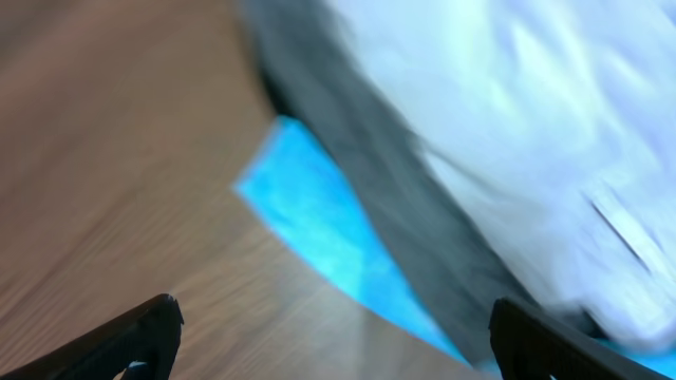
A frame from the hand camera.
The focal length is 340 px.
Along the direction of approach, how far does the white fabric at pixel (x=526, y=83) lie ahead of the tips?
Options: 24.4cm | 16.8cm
16.8cm
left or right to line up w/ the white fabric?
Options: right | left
right
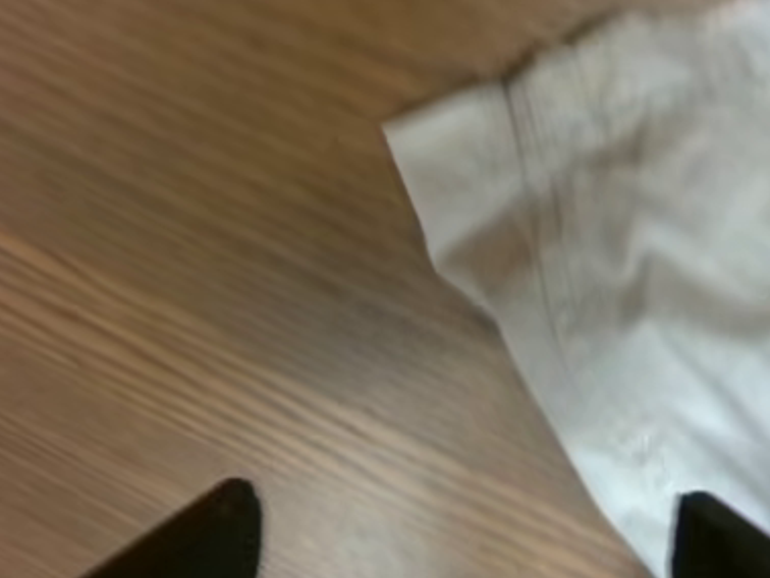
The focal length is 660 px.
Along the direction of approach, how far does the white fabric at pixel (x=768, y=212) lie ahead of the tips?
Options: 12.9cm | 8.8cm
12.9cm
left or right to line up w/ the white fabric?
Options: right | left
right
